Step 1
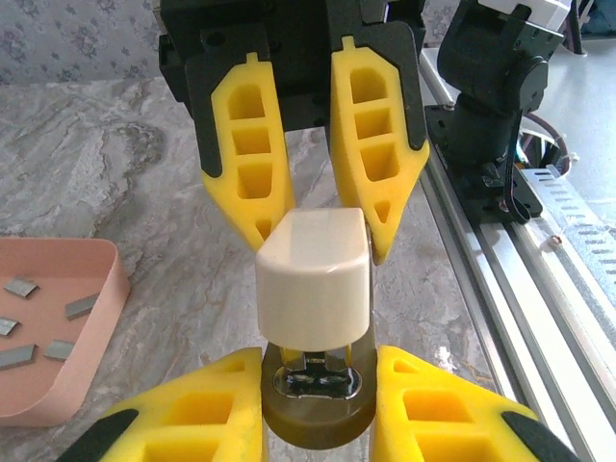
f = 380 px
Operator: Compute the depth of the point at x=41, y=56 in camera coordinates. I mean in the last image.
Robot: approx. 61 cm
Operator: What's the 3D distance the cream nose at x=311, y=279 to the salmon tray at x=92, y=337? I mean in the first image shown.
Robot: approx. 25 cm
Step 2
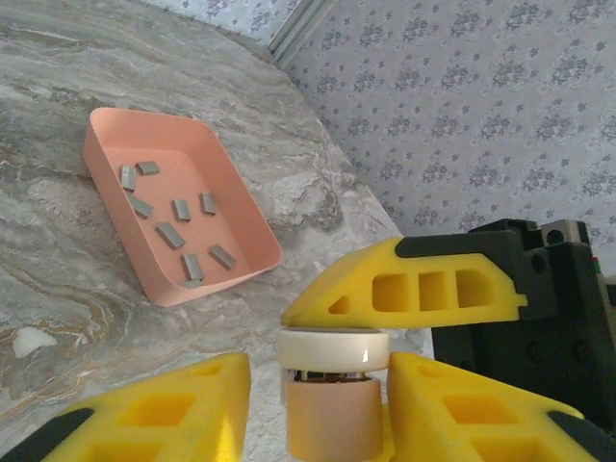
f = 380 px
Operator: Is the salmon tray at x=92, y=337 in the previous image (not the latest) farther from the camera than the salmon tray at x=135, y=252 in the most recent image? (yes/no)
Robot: no
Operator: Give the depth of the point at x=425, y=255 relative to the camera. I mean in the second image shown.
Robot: approx. 11 cm
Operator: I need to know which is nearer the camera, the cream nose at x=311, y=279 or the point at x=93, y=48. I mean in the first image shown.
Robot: the cream nose at x=311, y=279
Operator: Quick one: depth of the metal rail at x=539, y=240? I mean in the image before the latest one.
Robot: approx. 33 cm
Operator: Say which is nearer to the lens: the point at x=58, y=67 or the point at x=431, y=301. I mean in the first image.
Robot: the point at x=431, y=301
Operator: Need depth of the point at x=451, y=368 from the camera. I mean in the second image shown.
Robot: approx. 8 cm
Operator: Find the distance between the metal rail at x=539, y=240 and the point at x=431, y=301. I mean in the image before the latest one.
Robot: approx. 13 cm
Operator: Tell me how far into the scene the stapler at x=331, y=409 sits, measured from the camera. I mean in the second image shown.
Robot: approx. 8 cm
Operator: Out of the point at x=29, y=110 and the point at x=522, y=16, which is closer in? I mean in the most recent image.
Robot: the point at x=29, y=110
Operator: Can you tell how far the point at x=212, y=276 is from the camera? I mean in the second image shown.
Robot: approx. 35 cm
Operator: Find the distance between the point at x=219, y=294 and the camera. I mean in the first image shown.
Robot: approx. 31 cm
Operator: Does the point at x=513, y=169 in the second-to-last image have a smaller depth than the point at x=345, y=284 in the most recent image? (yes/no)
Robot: no
